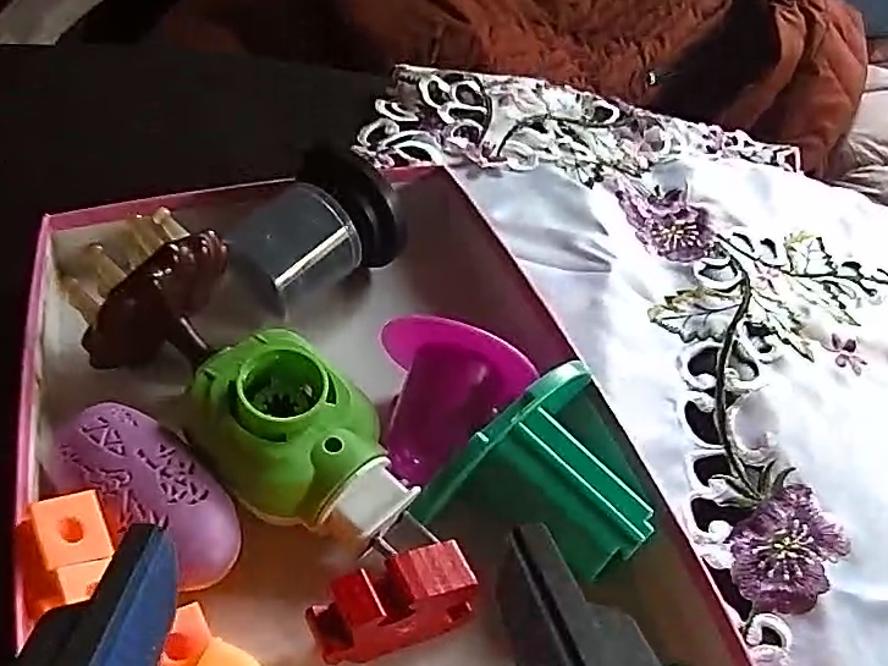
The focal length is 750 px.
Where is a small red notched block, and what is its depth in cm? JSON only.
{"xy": [423, 592], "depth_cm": 18.7}
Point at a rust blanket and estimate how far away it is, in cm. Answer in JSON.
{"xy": [749, 45], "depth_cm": 62.5}
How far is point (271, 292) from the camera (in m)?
0.276
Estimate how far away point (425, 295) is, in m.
0.319
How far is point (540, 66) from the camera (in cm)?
62.3
